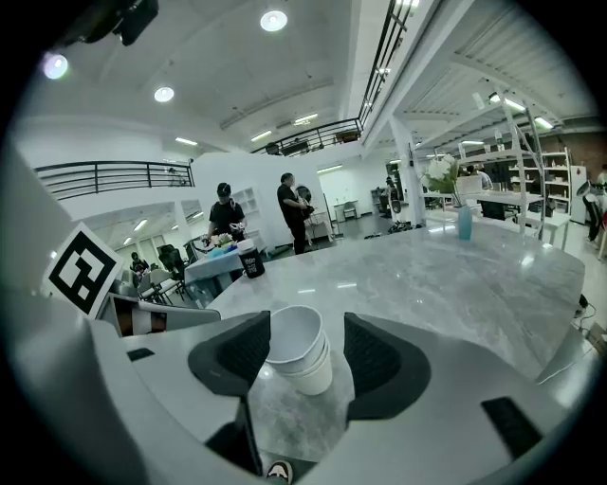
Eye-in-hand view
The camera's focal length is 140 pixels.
<question>So how far is the spot at [211, 184] from the spot at [239, 170]?
(A) 358 cm (B) 190 cm (C) 100 cm</question>
<answer>C</answer>
<question>How far back from the lens is the spot at [239, 170]?
(A) 168 cm (B) 82 cm (C) 345 cm (D) 708 cm</question>
<answer>C</answer>
<question>depth from camera for the spot at [211, 184]
(A) 3229 cm (B) 359 cm (C) 1552 cm (D) 746 cm</question>
<answer>B</answer>
<question>Give the depth of the spot at [366, 175] relative to the camera.
(A) 498 cm (B) 1065 cm</question>
<answer>A</answer>
<question>Please identify which of the spot at [401, 260] and the spot at [418, 223] is nearest the camera.
(A) the spot at [418, 223] (B) the spot at [401, 260]</question>
<answer>B</answer>
<question>From the camera, how far is the spot at [286, 127]?
(A) 1003 cm (B) 626 cm</question>
<answer>B</answer>
